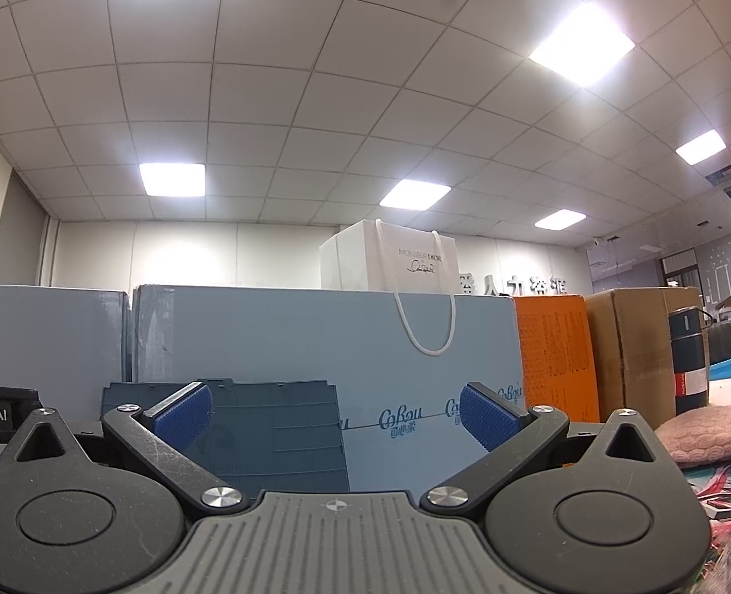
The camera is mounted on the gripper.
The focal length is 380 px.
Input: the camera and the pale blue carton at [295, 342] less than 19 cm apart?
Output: no
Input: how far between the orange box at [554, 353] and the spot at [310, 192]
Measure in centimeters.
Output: about 337.1 cm
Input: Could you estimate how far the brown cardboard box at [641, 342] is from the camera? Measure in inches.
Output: about 21.9 in
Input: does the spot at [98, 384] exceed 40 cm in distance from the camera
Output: no
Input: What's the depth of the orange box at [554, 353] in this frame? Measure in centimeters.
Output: about 56.5 cm
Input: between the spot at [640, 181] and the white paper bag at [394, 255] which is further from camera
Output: the spot at [640, 181]
